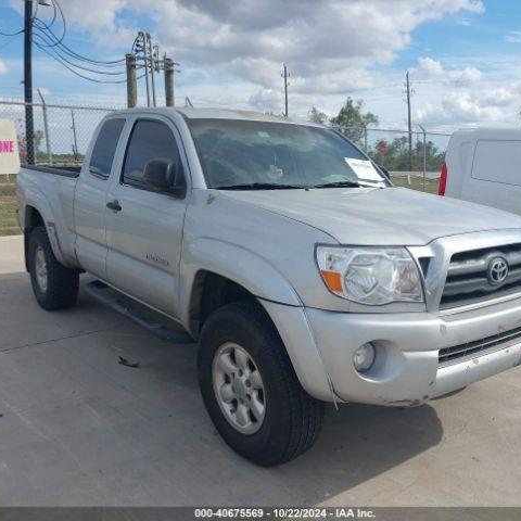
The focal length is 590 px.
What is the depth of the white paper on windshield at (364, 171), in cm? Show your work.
Endpoints: (344, 157), (384, 180)
Physical size ~ 35.0 cm
Apparent size = sqrt((384 - 344)**2 + (180 - 157)**2) = 46 px
Distance = focal length * physical size / apparent size = 590 * 35.0 / 46 = 448.9 cm
